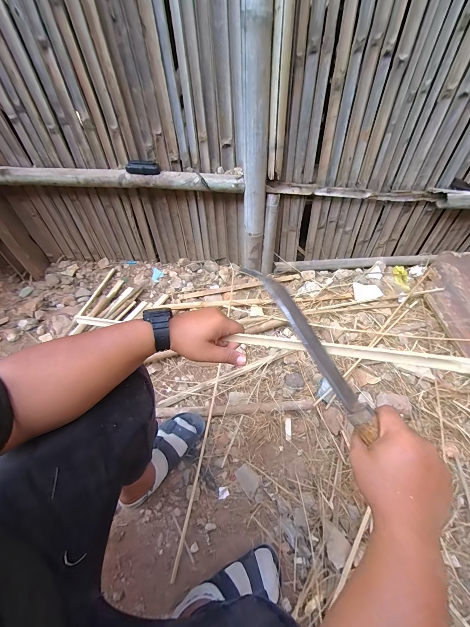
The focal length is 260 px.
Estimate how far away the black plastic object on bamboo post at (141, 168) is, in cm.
87.8
